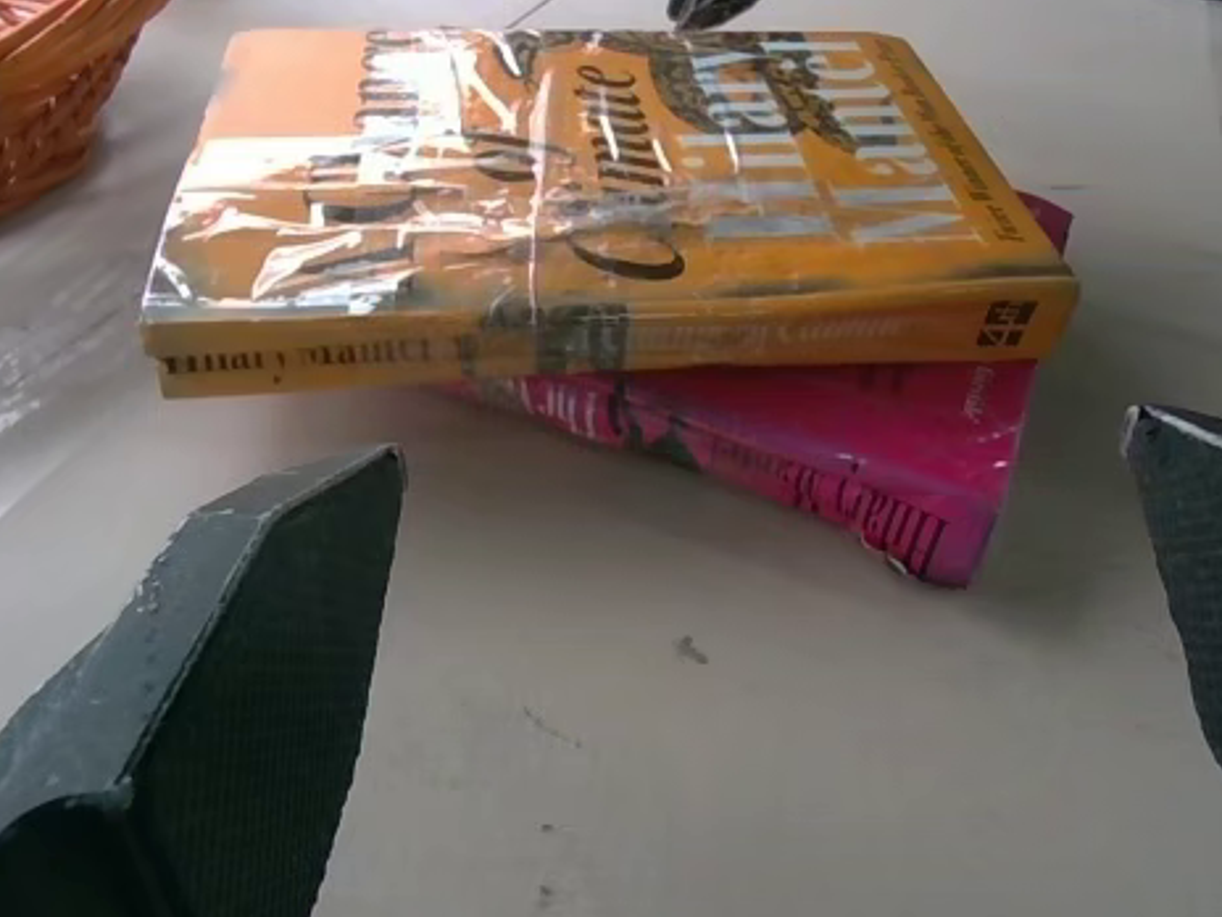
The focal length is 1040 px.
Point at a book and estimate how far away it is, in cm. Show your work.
Pixel: (435, 201)
Edge pixels: (167, 216), (1001, 179)
Span in the image = √((1001 - 167)² + (216 - 179)²) = 835 px
Physical span ≈ 20.3 cm
Distance from the camera = focal length × physical span / span in the image = 1040 × 20.3 / 835 = 25.3 cm
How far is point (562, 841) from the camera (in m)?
0.175
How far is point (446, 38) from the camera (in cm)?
31.5
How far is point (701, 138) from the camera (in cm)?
27.4
